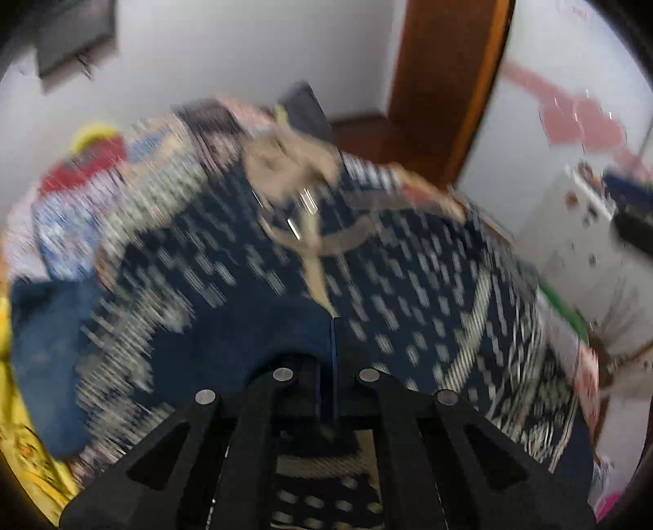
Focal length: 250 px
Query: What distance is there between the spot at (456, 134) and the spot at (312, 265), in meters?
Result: approx 1.806 m
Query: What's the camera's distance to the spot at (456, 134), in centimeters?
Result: The spot at (456, 134) sits about 145.8 cm away.
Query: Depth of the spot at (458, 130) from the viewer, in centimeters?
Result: About 143.0 cm.
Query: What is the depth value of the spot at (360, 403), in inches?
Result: The spot at (360, 403) sits about 2.6 in away.
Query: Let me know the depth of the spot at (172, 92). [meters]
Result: 0.830 m from the camera.
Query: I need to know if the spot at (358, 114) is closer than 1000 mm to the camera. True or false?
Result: False
